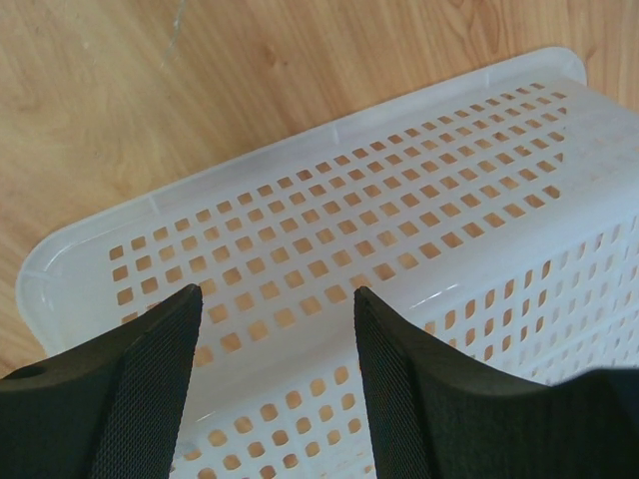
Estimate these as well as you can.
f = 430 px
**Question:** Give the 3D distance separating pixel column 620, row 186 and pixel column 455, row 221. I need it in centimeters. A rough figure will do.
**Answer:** About 7cm

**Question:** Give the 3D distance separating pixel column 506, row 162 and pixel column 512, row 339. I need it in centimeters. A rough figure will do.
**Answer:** About 8cm

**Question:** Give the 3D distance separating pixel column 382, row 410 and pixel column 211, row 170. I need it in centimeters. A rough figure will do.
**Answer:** About 14cm

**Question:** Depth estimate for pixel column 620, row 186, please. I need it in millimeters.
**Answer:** About 185mm

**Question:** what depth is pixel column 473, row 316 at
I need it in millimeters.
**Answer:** About 174mm

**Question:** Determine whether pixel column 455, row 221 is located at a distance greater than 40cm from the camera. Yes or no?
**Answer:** No

